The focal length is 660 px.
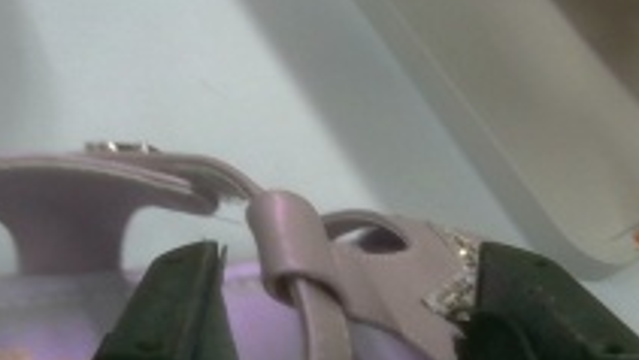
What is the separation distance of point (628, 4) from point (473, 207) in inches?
6.91

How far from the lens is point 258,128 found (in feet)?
0.685

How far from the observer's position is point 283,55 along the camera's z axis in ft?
0.760

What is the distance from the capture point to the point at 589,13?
316mm

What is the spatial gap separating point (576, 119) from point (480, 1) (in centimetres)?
6.4

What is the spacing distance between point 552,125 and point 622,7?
4.48 inches

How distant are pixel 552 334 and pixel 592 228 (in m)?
0.165

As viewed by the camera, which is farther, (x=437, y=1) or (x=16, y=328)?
(x=437, y=1)

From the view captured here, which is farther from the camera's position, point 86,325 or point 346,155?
point 346,155

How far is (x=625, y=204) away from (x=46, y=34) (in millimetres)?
205

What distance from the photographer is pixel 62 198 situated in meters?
0.126

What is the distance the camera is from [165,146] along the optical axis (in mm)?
191

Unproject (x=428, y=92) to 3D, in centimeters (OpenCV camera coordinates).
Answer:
(3.9, -3.1, 24.5)

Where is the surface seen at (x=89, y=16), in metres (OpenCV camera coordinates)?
(-0.072, -0.050, 0.207)

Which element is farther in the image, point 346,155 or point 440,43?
point 440,43

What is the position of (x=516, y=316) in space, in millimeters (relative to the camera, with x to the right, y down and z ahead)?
(26, 18, 88)

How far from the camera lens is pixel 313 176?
20.6cm

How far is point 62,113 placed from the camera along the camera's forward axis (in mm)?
184

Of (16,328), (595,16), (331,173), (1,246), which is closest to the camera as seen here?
(16,328)

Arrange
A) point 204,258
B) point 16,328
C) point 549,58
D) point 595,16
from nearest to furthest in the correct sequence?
point 204,258
point 16,328
point 549,58
point 595,16

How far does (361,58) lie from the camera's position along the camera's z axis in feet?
0.808

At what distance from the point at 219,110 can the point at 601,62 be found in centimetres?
18.0

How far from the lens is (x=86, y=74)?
194 millimetres
